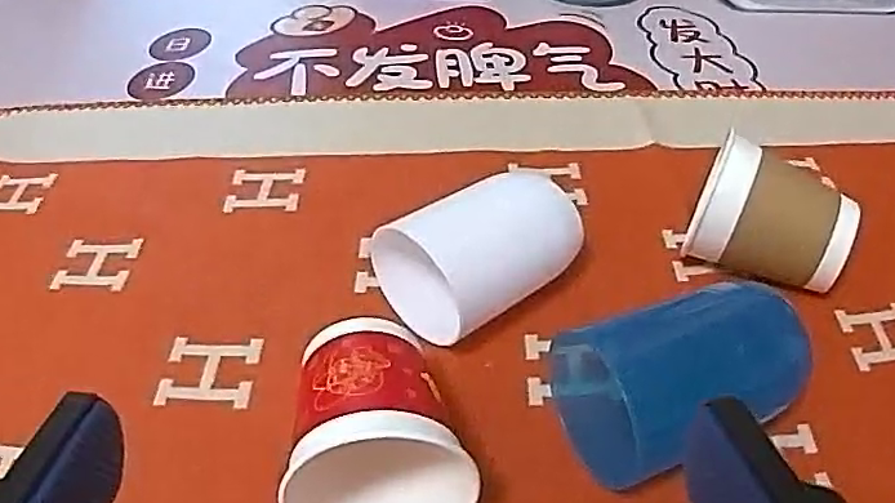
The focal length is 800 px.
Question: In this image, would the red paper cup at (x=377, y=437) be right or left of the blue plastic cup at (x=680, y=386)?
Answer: left

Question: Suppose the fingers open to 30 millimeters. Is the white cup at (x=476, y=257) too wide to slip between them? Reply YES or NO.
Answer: YES

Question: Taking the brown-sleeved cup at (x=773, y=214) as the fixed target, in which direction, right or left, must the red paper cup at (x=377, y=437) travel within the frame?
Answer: right

